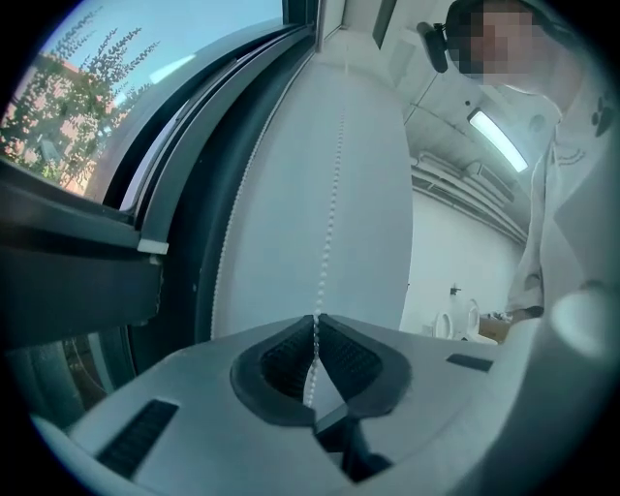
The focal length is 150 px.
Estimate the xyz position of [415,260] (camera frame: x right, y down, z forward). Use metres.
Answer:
(1.359, 0.185, 1.679)

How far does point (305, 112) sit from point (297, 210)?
0.18 metres

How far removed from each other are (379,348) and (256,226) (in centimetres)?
15.7

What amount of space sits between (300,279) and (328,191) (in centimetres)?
10.8

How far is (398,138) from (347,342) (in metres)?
0.29

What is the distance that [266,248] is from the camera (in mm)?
157

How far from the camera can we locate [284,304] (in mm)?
150

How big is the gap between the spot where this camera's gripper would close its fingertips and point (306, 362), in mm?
39

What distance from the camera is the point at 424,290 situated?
1632 mm

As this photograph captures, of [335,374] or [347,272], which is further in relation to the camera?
[347,272]

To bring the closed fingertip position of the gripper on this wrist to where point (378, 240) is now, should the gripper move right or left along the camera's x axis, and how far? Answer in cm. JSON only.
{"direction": "right", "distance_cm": 7.2}

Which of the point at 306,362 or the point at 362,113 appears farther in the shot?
the point at 362,113

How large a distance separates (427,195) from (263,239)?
2.55 m

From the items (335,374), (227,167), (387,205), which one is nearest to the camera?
(335,374)

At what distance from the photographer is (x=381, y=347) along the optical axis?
2.40 inches

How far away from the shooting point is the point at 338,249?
16.2 centimetres

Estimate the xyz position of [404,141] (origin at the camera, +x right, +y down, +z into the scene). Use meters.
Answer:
(0.157, -0.176, 0.191)

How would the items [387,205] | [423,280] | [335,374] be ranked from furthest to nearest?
1. [423,280]
2. [387,205]
3. [335,374]

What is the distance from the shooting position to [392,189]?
17.3 centimetres

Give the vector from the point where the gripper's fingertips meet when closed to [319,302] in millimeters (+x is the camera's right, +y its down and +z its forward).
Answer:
(1, 9, 44)

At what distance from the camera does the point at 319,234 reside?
0.535 feet

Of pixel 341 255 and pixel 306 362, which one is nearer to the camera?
pixel 306 362

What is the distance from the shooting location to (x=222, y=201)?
136mm

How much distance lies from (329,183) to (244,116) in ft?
0.49

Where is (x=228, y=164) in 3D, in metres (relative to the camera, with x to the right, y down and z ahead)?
(-0.093, -0.091, 0.138)

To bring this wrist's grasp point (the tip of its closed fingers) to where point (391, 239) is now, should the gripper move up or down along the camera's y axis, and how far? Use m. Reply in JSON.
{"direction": "up", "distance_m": 0.061}

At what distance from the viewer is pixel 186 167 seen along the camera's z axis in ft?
0.35
